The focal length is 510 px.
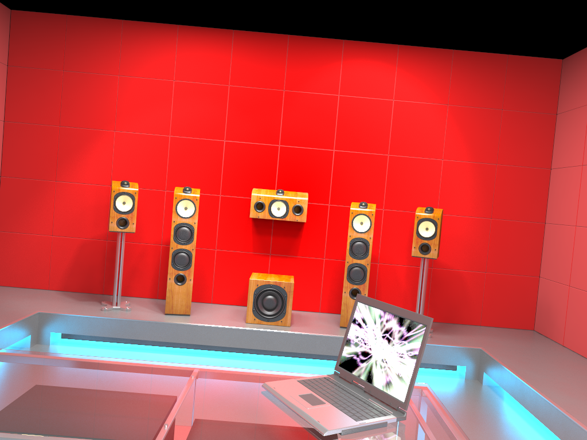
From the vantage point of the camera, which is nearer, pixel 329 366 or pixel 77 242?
pixel 329 366

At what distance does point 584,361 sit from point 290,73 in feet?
11.0

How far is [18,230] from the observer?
4639 millimetres

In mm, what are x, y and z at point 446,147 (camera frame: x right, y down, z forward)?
(1401, -662, 4643)

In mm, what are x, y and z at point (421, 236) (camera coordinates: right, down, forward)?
(1042, 138, 4134)

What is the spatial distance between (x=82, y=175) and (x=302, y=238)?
208 cm

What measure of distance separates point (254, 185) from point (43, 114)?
6.59ft

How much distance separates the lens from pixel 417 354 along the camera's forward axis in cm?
141

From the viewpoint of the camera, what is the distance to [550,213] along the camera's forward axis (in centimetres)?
460

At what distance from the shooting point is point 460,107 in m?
4.63

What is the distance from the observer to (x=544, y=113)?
464 cm

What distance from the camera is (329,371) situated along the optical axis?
3.84m

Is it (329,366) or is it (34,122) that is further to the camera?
(34,122)

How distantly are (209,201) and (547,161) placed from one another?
3.11 metres

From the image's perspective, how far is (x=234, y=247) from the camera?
4661 millimetres

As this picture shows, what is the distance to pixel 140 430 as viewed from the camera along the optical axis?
1211mm

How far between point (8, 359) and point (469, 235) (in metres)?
3.98

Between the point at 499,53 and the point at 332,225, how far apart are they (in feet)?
7.16

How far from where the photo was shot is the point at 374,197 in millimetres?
4656

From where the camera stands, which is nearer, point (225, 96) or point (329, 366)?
point (329, 366)

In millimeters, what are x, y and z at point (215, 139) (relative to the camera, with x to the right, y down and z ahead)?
(-706, -732, 4619)
